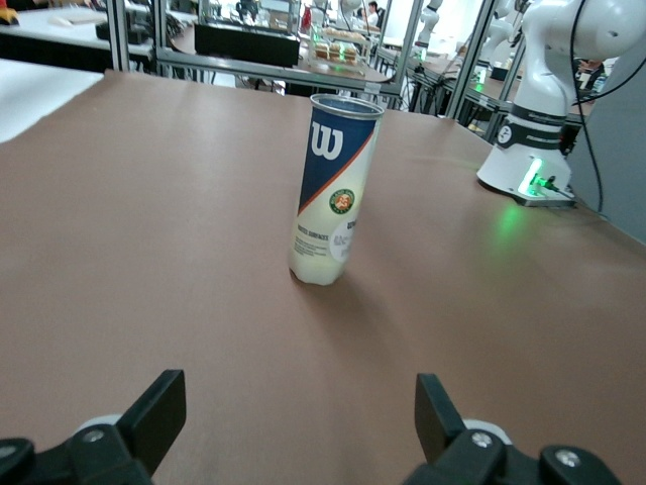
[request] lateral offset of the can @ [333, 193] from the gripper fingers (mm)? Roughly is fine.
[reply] Probably 18 mm right.
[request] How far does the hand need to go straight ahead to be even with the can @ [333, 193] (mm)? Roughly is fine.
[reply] Looks like 263 mm.
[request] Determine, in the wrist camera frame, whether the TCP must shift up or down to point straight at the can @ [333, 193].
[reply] Go up.
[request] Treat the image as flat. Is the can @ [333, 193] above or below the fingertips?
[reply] The can @ [333, 193] appears above the fingertips in the image.
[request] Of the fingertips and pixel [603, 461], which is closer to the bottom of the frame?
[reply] Pixel [603, 461] is closer to the bottom edge than the fingertips.
